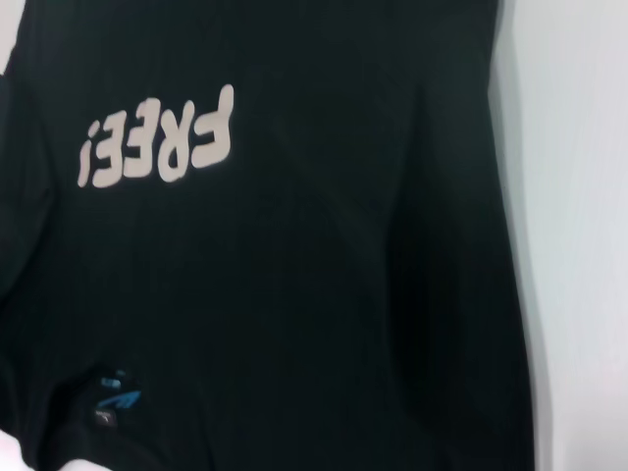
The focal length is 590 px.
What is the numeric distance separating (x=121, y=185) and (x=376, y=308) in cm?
24.1

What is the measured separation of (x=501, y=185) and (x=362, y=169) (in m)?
0.067

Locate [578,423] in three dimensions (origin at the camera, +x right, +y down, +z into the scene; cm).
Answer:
(8.7, 6.3, 20.2)

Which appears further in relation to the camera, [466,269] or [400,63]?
[400,63]

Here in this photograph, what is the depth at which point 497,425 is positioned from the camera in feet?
0.712

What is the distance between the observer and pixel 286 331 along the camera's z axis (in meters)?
0.291

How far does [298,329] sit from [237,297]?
0.049 meters

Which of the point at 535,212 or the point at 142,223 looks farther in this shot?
the point at 142,223

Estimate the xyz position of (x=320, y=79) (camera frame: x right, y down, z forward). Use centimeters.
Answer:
(0.0, -8.1, 30.7)

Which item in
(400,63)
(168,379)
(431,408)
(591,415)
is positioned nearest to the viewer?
(591,415)

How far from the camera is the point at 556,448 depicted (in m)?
0.206

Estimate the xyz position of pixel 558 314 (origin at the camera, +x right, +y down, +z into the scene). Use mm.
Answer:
(85, 27, 212)

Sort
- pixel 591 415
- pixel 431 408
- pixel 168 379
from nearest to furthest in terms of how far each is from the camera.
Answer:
pixel 591 415, pixel 431 408, pixel 168 379

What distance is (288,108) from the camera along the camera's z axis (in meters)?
0.319

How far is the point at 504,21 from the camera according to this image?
24.8 cm

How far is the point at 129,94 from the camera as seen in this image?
437 mm

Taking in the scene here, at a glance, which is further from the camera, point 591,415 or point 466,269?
point 466,269

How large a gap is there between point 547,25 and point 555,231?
0.271ft

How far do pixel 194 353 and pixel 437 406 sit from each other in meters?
0.154

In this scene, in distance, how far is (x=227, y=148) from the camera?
0.348 m

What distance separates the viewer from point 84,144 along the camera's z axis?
468 mm

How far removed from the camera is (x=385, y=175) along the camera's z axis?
0.878 ft

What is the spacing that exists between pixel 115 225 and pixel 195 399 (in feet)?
0.497
